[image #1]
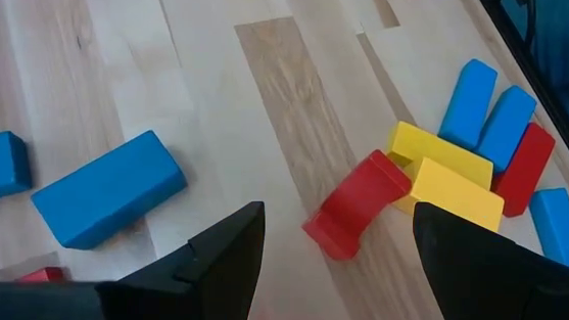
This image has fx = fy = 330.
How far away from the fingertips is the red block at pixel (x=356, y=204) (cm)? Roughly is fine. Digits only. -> 10
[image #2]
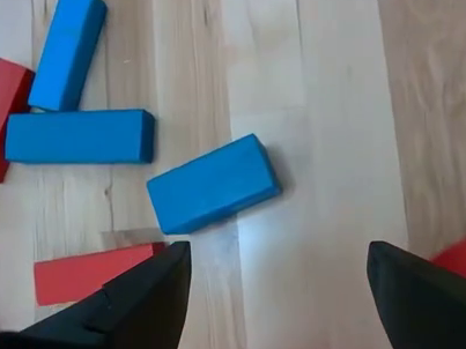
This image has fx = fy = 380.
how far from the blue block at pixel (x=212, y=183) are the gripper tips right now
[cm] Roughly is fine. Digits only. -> 8
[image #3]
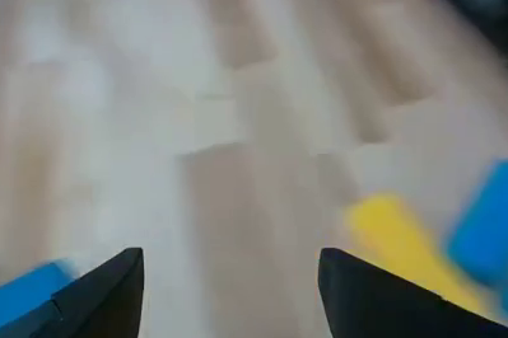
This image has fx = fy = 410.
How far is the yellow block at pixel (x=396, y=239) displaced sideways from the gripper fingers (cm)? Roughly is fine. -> right: 9
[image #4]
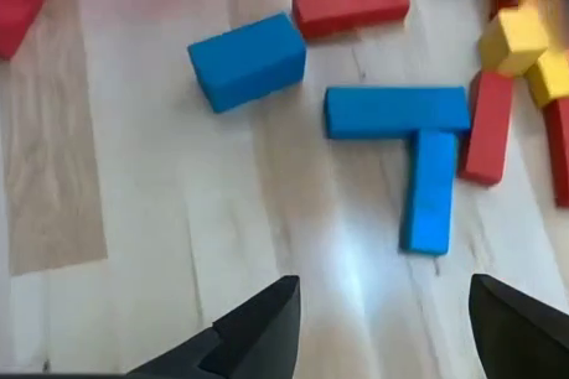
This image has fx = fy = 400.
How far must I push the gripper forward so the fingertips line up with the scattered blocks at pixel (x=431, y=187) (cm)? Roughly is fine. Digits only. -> 14
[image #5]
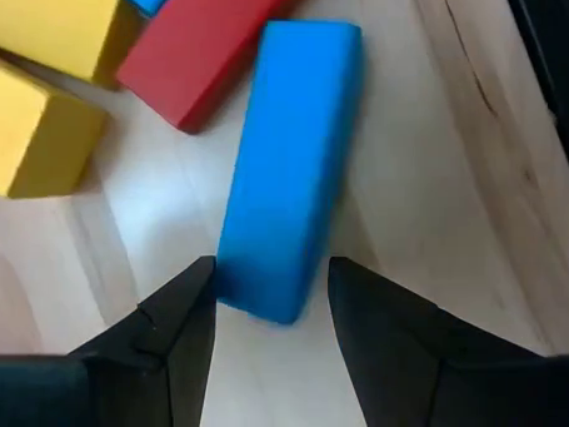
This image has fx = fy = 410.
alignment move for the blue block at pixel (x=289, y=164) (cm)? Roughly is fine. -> right: 0 / up: 3
